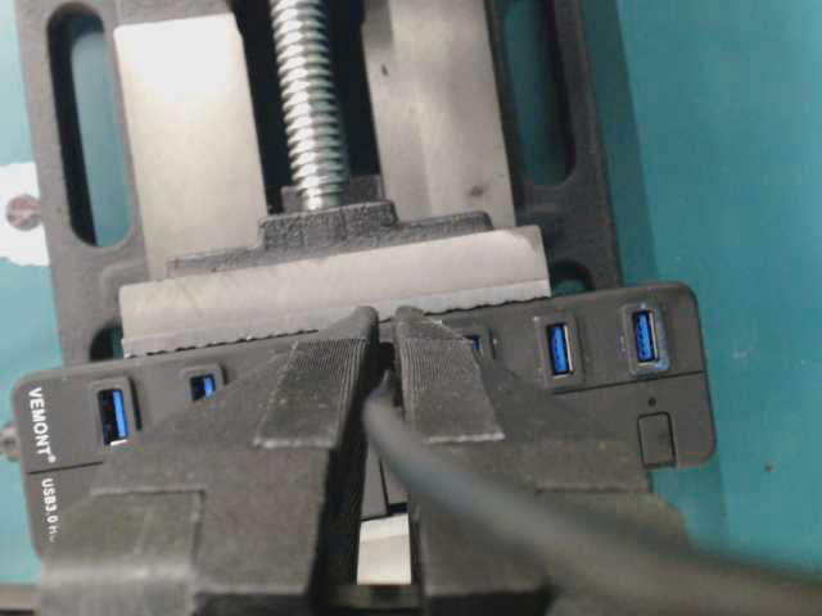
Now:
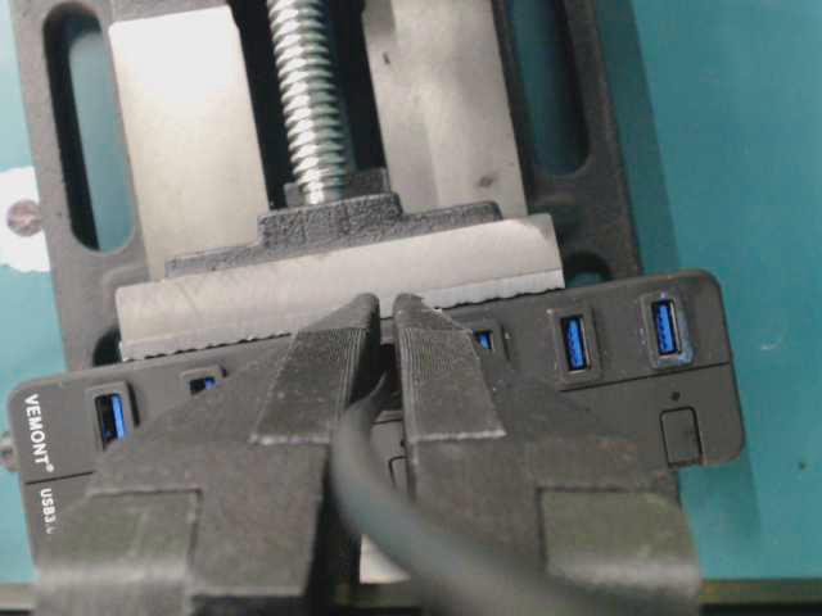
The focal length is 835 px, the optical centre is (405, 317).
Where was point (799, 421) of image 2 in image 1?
[767, 426]
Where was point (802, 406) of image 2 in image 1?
[770, 411]
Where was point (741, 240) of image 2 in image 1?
[716, 253]
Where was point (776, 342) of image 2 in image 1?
[747, 350]
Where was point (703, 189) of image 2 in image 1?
[681, 203]
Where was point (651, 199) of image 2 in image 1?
[633, 211]
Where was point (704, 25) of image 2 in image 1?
[686, 48]
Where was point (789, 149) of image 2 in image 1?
[763, 168]
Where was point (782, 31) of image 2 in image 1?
[759, 57]
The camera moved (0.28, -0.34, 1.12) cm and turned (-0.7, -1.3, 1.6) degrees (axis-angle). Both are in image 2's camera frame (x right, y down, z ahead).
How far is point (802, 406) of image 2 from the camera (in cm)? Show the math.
Match in image 1: (770, 411)
Lens distortion: small
With the camera's turn undone = (770, 411) rotated by (0.7, 1.3, -1.6) degrees = (795, 391)
Parallax in y = 391 - 406 = -15 px
Pixels from centre = 391 - 317 = 74 px
Depth = (focal length * move down - pixels from centre * move ahead) / parallax = (835 * (-0.34) - 74 * 1.12) / (-15) = (-283.9 - 82.88) / (-15) = -366.78 / (-15) = 24.5 cm
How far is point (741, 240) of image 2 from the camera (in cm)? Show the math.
Match in image 1: (716, 253)
Lens distortion: small
With the camera's turn undone = (716, 253) rotated by (0.7, 1.3, -1.6) degrees = (736, 233)
Parallax in y = 233 - 240 = -7 px, too small to triangulate
Depth by eye ~ 23.8 cm
